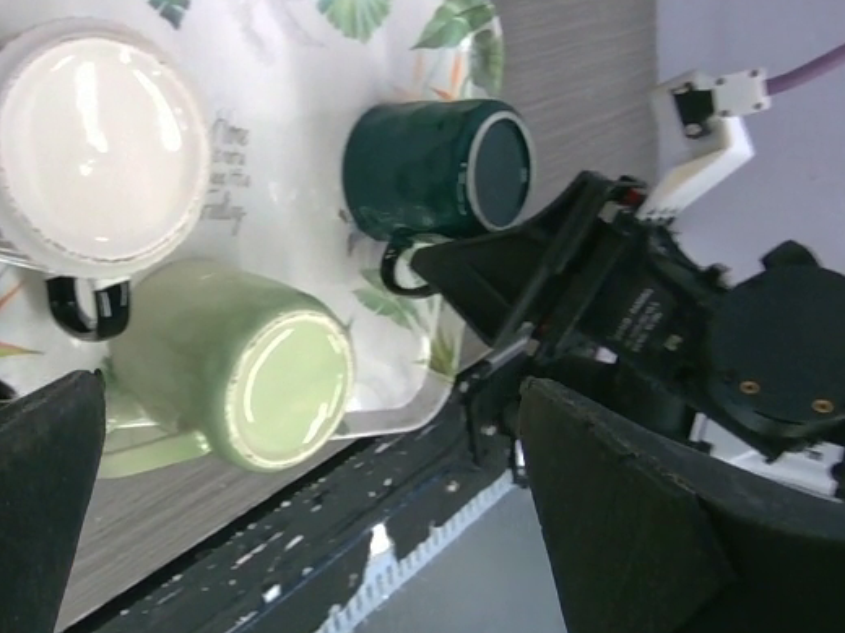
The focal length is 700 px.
Input: If the white mug near (56, 151) switched sides relative to the gripper, would it end up on the camera's left?
[A] yes
[B] no
Output: [B] no
Input: Say the white mug near (56, 151) is blown rightward. Does it drift toward the middle or the edge of the image?
[A] the middle
[B] the edge
Output: [A] the middle
